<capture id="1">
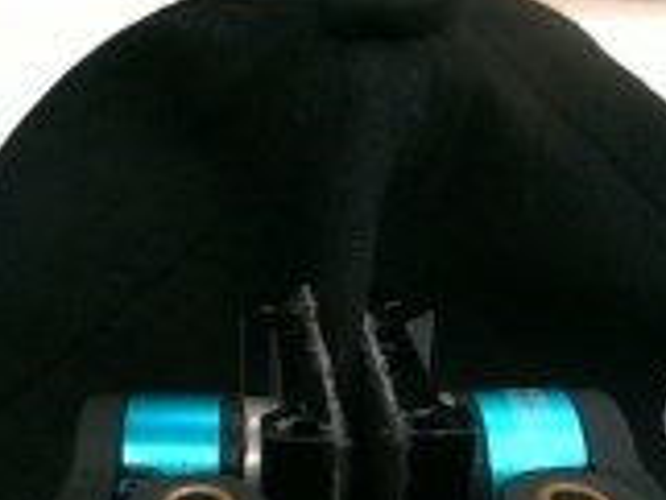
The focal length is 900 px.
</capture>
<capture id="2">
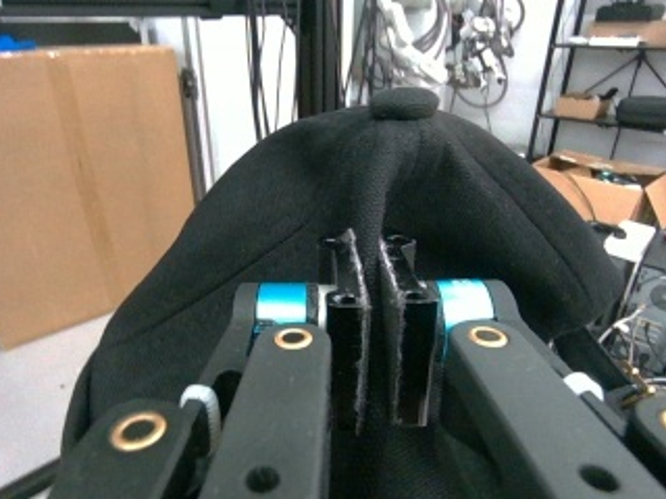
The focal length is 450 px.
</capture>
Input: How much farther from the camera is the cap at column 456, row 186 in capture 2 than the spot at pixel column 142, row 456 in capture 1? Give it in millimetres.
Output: 67
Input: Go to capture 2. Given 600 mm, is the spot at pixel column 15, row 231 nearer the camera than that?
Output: No.
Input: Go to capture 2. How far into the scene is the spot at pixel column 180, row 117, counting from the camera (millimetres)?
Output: 1577
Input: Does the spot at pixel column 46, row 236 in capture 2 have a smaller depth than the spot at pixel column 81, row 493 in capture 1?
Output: No.
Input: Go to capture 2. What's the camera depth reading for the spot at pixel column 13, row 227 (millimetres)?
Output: 1372
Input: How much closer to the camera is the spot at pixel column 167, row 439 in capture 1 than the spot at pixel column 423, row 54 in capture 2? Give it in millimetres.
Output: 2197
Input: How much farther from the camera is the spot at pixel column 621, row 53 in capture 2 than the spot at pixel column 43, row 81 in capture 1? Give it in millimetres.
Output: 2086
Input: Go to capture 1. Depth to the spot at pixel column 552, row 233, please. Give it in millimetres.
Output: 158
